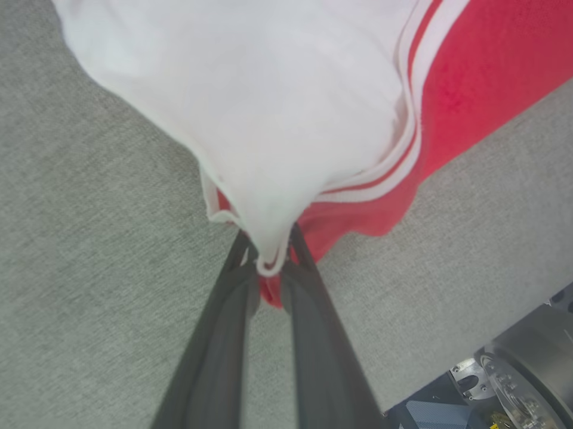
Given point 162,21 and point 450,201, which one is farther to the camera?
point 450,201

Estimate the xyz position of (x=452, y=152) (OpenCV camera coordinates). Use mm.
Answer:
(74, -28, 128)

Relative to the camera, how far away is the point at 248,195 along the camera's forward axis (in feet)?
0.361

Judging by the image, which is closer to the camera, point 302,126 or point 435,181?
point 302,126

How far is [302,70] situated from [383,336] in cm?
13.6

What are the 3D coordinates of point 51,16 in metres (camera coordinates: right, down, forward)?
(-0.090, -0.076, 0.104)

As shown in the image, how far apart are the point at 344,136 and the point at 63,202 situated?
0.118 m

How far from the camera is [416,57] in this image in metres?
0.112

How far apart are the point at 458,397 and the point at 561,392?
0.634 ft

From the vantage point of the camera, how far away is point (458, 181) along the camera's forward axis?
5.37 inches

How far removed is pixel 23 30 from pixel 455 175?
19.1 cm

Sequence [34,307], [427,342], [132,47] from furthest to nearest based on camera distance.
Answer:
[427,342]
[34,307]
[132,47]

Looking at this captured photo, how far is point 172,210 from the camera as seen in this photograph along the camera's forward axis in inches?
4.82

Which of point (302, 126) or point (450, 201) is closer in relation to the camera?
point (302, 126)

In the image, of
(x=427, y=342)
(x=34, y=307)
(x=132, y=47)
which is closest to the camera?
(x=132, y=47)

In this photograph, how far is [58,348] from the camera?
130 millimetres

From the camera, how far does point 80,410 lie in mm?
139

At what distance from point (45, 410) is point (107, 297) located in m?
0.071

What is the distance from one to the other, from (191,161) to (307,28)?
6.8 cm

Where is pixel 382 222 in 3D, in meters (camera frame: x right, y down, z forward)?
(0.044, 0.003, 0.132)

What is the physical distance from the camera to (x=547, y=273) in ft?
0.550

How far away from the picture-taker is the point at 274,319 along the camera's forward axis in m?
0.142

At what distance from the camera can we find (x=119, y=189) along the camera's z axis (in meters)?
0.118
